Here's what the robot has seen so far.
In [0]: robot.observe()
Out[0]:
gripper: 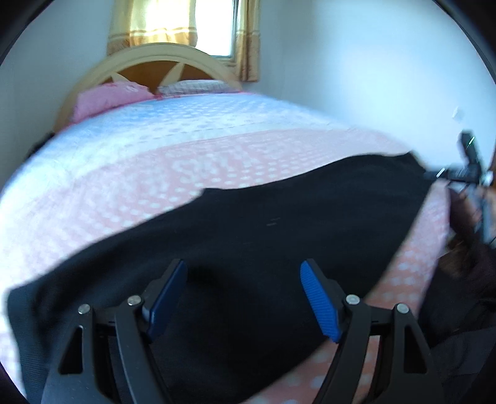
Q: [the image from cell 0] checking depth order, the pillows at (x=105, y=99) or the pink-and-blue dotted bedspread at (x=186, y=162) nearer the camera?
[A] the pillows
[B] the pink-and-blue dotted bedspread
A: B
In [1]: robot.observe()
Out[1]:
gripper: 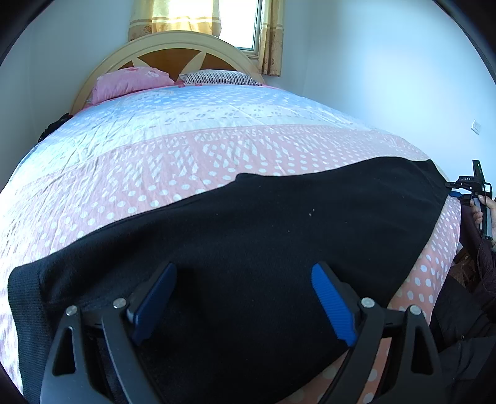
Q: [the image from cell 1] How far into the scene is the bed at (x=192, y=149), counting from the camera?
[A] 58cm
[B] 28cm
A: B
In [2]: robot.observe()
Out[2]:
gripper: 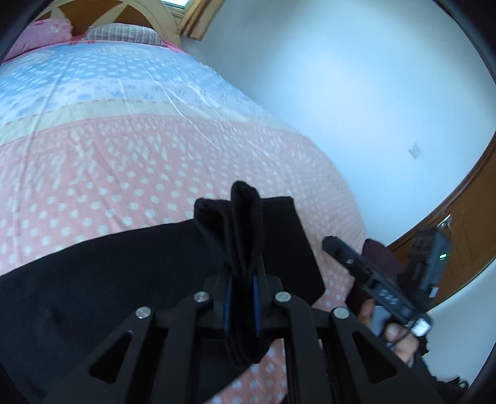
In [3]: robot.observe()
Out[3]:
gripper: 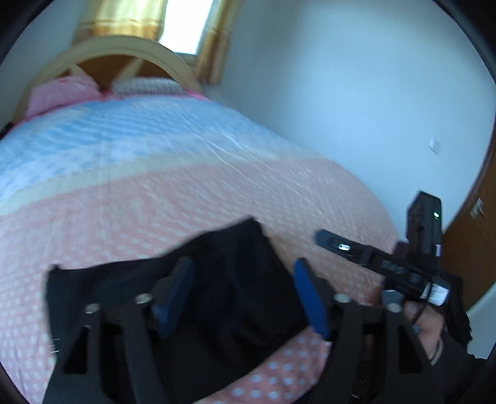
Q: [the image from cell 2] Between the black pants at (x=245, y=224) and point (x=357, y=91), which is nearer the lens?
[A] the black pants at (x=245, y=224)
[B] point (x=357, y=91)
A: A
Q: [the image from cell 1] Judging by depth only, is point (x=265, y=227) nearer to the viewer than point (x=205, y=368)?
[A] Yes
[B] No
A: B
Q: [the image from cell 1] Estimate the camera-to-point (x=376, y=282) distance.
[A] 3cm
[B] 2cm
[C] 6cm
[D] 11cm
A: D
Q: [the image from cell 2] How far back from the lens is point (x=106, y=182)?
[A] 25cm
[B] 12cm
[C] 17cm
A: C
